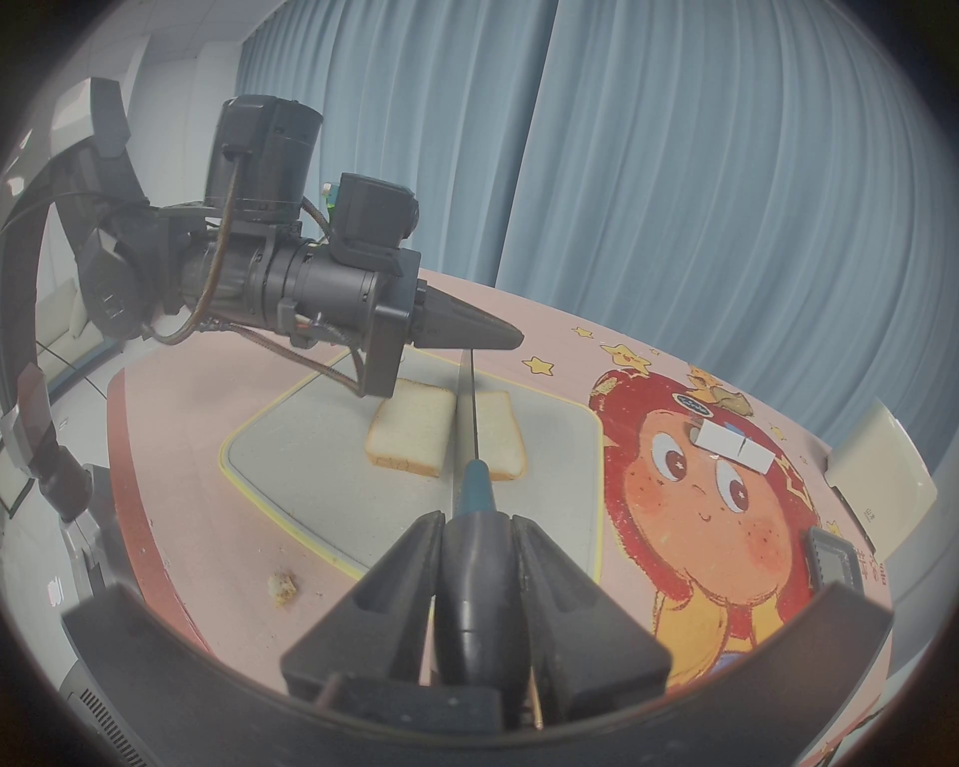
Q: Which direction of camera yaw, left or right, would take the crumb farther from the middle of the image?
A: right
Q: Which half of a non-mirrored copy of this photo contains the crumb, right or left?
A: left
